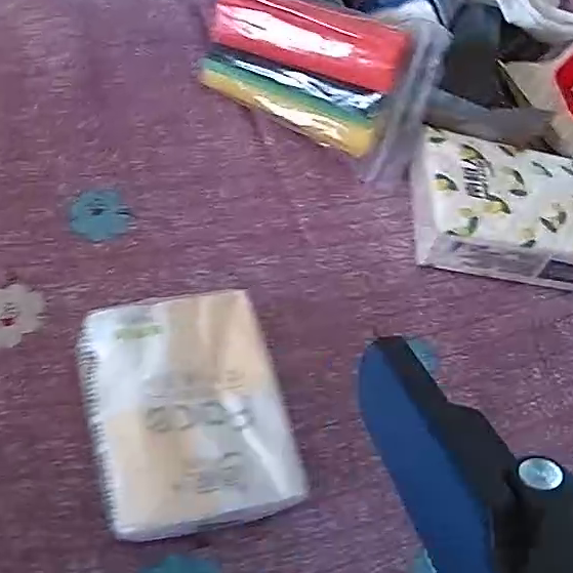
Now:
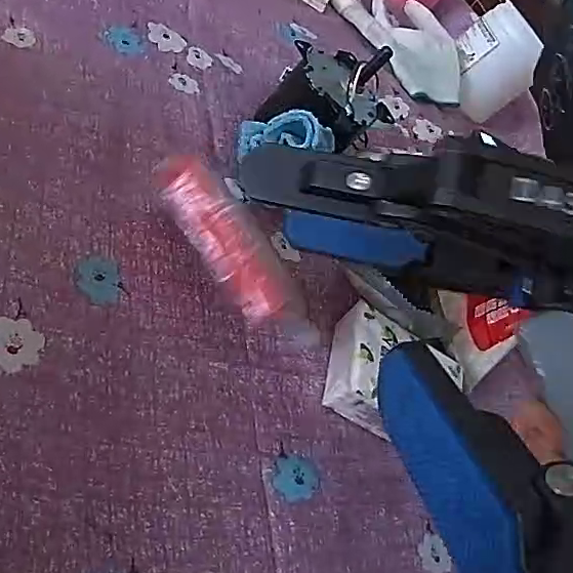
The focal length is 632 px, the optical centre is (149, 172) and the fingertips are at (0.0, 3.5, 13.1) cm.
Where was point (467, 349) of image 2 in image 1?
out of view
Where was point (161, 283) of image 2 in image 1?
[175, 192]
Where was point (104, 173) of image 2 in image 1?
[85, 105]
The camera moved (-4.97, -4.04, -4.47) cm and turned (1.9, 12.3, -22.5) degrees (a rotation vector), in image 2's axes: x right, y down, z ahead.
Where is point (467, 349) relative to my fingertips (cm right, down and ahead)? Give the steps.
In image 1: out of view, so can't triangulate
Depth ~ 31.6 cm
Right of the camera ~ 18.1 cm
Down from the camera ~ 10.0 cm
Offset = (right, down, depth) - fingertips = (18.1, 10.0, 31.6) - (0.0, 3.5, 13.1) = (18.1, 6.5, 18.5) cm
Between the fingers? no
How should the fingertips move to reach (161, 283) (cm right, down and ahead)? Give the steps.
In image 1: (175, 192)
Lens distortion: small
Without the rotation = (175, 192) rotated by (-1.9, -12.3, 22.5) degrees = (28, 195)
Disparity in x = 28 - 161 = -133 px
Pixels from centre = 28 - 149 = -121 px
Depth = (focal length * move right - pixels from centre * move ahead) / disparity = (632 * (-4.97) - (-121) * (-4.47)) / (-133) = (-3141.04 - 540.87) / (-133) = -3681.91 / (-133) = 27.7 cm
Right of the camera = (x - centre x) * depth / focal length = (161 - 149) * 27.7 / 632 = 0.5 cm
Down from the camera = (y - centre y) * depth / focal length = (283 - 172) * 27.7 / 632 = 4.9 cm
Offset = (right, down, depth) - fingertips = (0.5, 4.9, 27.7) - (0.0, 3.5, 13.1) = (0.5, 1.4, 14.6) cm
Between the fingers? no
